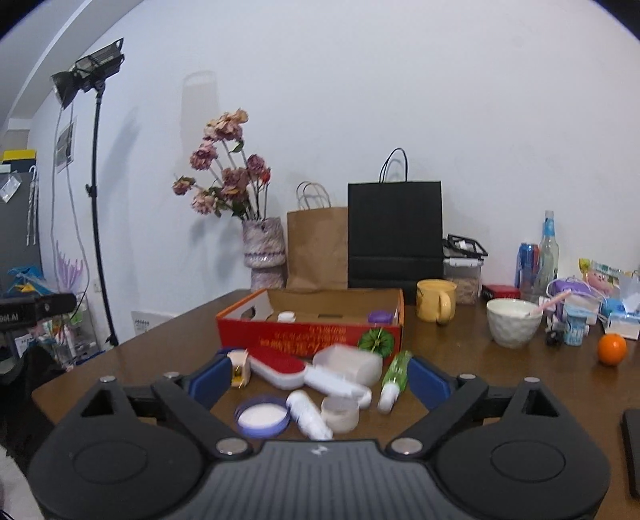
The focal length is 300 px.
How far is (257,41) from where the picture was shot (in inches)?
32.13

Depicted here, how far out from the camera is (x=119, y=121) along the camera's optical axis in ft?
3.668

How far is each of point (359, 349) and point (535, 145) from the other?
79.8 cm

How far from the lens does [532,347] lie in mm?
460

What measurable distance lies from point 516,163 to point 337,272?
64.1 centimetres

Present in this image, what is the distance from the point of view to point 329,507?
0.040 metres

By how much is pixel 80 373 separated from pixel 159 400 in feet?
1.839

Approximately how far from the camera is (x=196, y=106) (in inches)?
37.87

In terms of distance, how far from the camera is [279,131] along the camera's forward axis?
0.889 meters

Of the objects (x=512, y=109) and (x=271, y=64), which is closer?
(x=512, y=109)

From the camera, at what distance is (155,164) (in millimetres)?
1093

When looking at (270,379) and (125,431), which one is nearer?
(125,431)

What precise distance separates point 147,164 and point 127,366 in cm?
105.0

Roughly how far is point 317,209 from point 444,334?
0.517 metres

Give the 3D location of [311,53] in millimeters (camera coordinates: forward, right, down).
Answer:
(779, -34, -802)

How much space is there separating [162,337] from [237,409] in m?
0.370

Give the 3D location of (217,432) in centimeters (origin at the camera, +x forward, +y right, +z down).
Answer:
(6.1, -2.4, 3.3)

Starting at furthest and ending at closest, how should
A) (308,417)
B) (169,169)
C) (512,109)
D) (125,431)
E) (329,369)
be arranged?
(169,169) > (512,109) > (329,369) > (308,417) > (125,431)

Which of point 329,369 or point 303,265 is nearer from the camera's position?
point 329,369

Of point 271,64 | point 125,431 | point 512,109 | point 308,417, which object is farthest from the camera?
point 271,64

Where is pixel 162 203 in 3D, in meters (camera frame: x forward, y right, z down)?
(1.122, -0.686, -0.370)

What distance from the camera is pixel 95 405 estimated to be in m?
0.065

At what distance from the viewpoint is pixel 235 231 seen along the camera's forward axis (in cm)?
103.4
